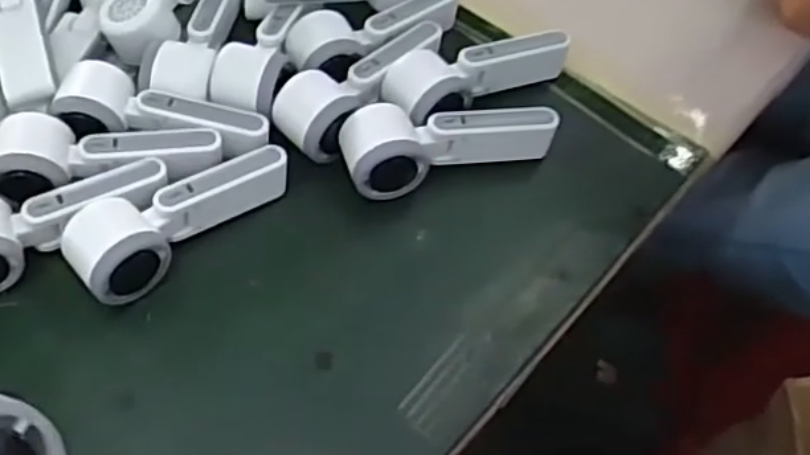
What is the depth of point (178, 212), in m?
0.567
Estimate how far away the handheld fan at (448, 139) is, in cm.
64.2
